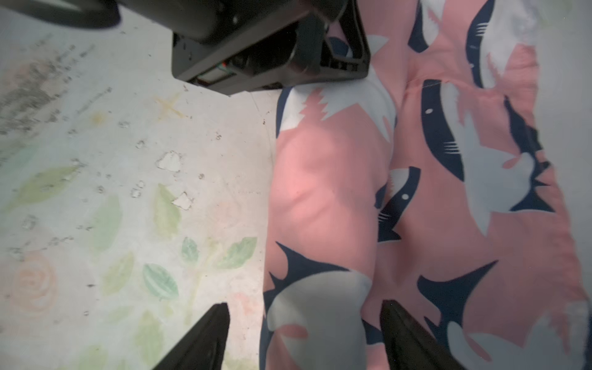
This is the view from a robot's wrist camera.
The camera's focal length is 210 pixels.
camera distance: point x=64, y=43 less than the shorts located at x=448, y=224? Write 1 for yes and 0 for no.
0
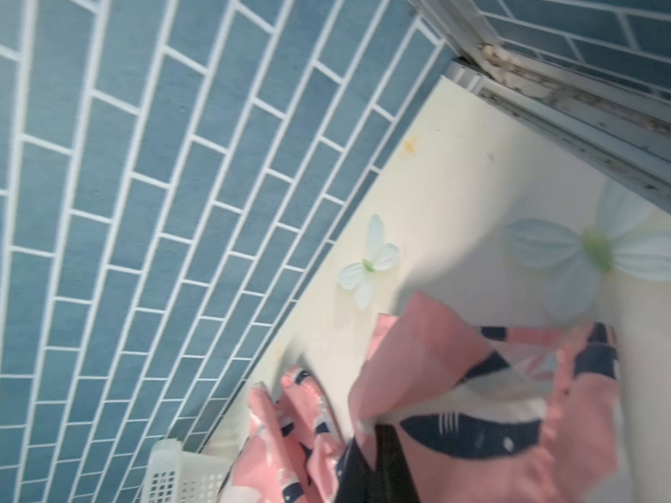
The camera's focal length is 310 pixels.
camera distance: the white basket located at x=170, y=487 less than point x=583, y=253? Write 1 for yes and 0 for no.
0
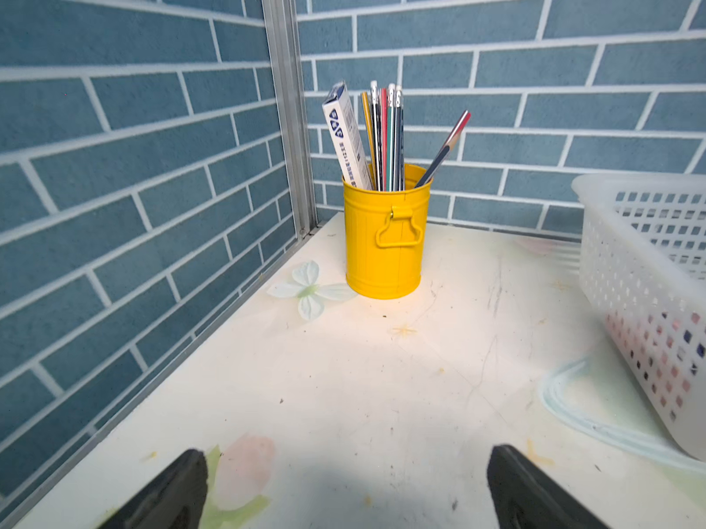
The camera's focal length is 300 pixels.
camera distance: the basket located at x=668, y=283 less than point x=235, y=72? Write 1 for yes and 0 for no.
1
